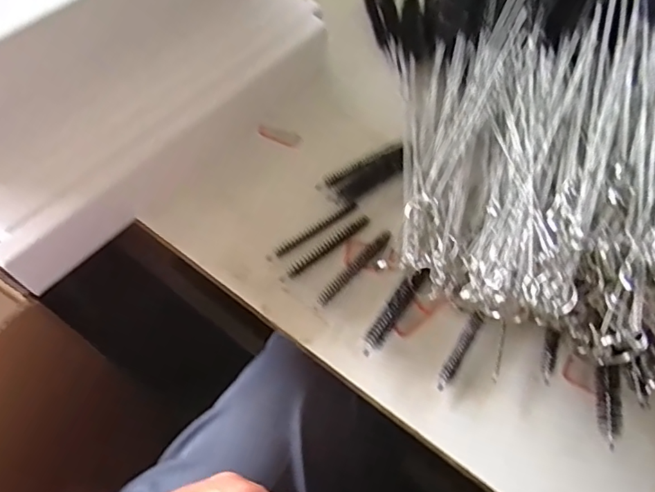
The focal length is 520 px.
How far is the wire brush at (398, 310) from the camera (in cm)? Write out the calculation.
Edge pixels: (424, 268), (364, 353)
Real size across the view ≈ 7.5 cm
Size in pixels = √((424 - 364)² + (353 - 268)²) = 104 px
Depth = focal length × real size / size in pixels = 520 × 7.5 / 104 = 37.5 cm
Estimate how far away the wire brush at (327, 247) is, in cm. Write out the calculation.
Edge pixels: (285, 276), (368, 217)
Real size across the view ≈ 7.9 cm
Size in pixels = √((368 - 285)² + (276 - 217)²) = 102 px
Depth = focal length × real size / size in pixels = 520 × 7.9 / 102 = 40.3 cm
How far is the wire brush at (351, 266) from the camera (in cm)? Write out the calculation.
Edge pixels: (318, 302), (390, 232)
Real size across the view ≈ 7.6 cm
Size in pixels = √((390 - 318)² + (302 - 232)²) = 100 px
Depth = focal length × real size / size in pixels = 520 × 7.6 / 100 = 39.5 cm
